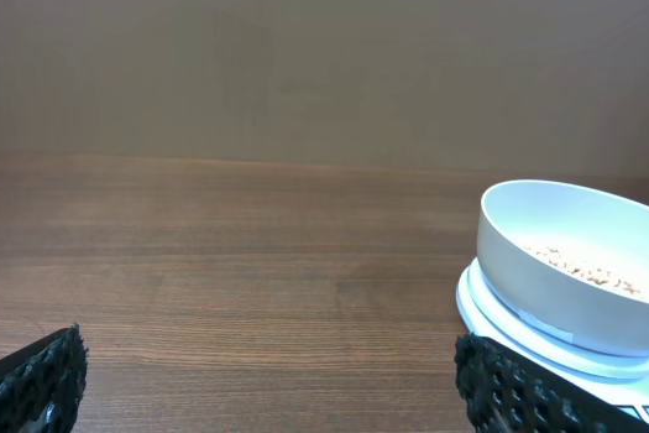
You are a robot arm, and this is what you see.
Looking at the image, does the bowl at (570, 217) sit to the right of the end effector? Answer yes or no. Yes
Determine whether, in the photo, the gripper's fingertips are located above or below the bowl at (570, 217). Below
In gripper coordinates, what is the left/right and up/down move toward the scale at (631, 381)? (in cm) Right: 24.0 centimetres and down: 15.3 centimetres
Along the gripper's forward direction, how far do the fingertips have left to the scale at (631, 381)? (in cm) 12.3 centimetres
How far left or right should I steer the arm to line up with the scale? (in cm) Right: 24.0 centimetres
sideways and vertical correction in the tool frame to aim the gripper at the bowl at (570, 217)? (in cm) Right: 26.4 centimetres and down: 9.2 centimetres
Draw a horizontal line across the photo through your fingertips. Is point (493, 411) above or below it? Below
